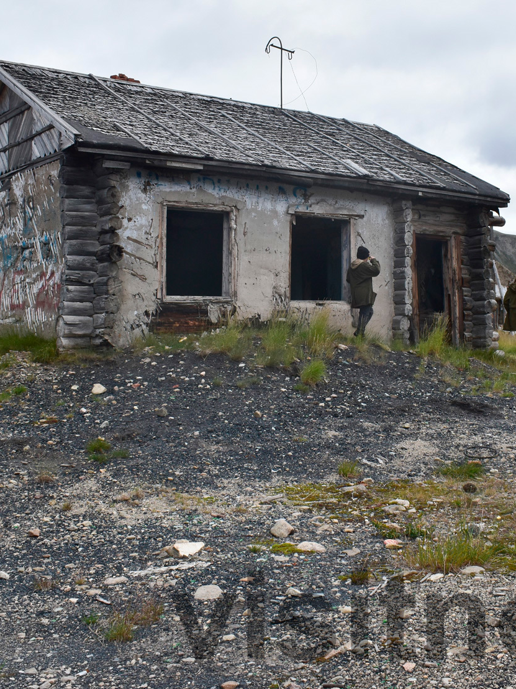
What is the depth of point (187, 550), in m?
4.484
